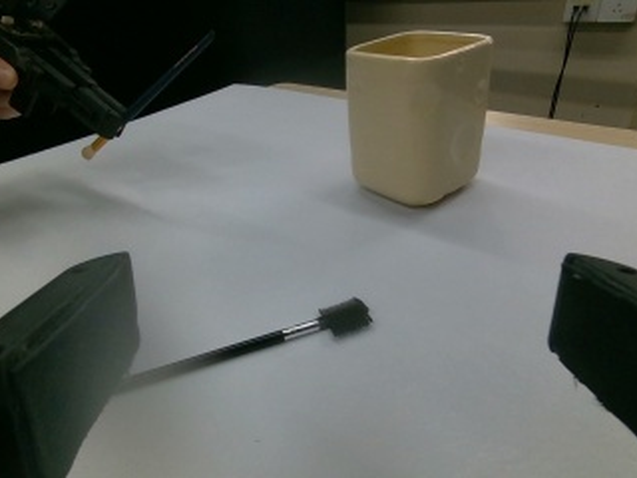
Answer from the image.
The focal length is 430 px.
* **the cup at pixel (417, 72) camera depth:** 268 mm
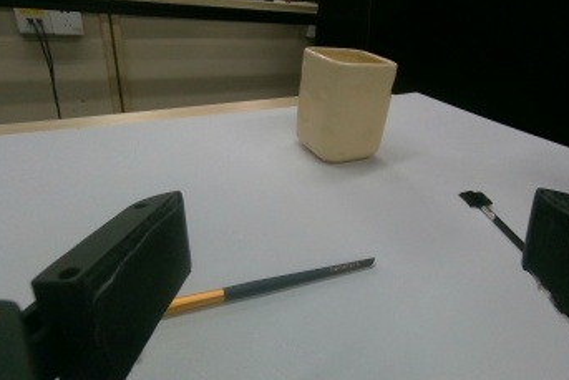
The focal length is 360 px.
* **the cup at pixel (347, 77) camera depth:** 350 mm
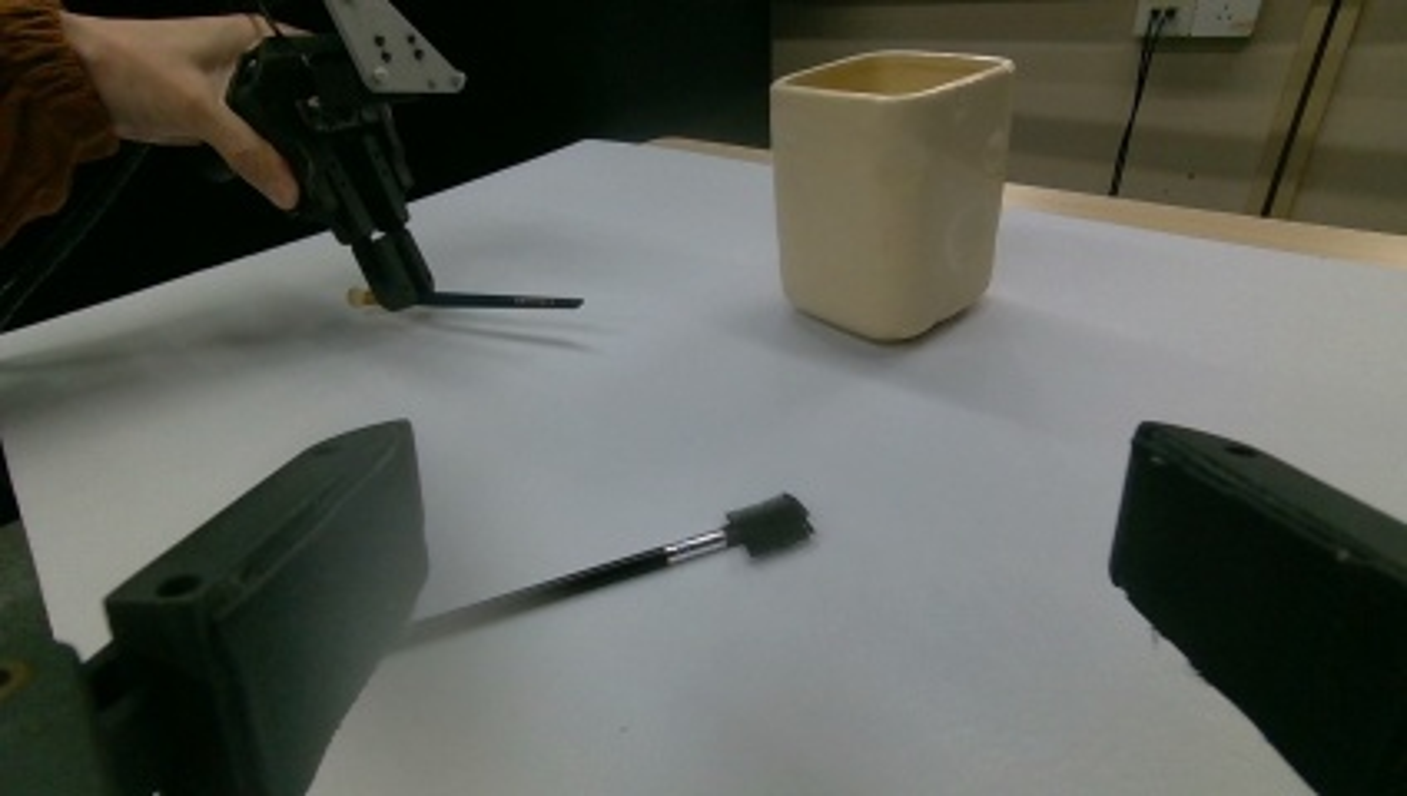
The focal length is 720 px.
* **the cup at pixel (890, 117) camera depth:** 268 mm
